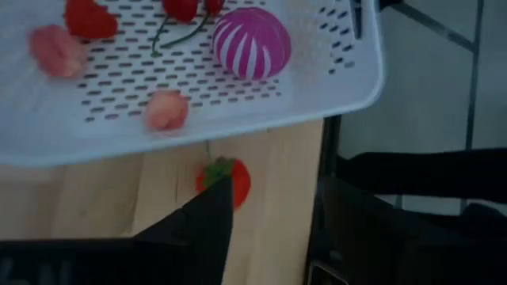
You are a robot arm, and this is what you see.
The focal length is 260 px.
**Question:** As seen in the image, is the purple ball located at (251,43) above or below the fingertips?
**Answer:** The purple ball located at (251,43) appears above the fingertips in the image.

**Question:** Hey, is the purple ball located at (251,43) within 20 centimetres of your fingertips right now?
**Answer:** Yes.

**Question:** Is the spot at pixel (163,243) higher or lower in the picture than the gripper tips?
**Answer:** In the picture, the spot at pixel (163,243) appears lower than the gripper tips.

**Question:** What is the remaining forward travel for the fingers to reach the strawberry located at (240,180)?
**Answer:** The strawberry located at (240,180): 6 centimetres.

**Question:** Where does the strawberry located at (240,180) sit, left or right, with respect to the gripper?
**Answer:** It's left for the strawberry located at (240,180).

